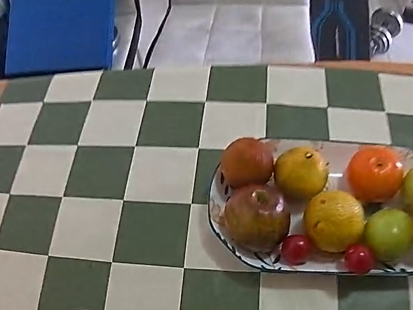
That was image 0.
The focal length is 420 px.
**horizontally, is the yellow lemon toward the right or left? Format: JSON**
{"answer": "right"}

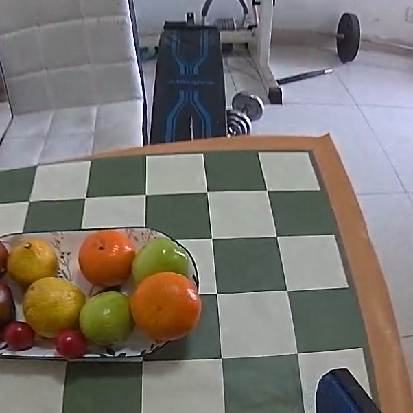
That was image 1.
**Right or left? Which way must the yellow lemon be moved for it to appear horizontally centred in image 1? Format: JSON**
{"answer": "right"}

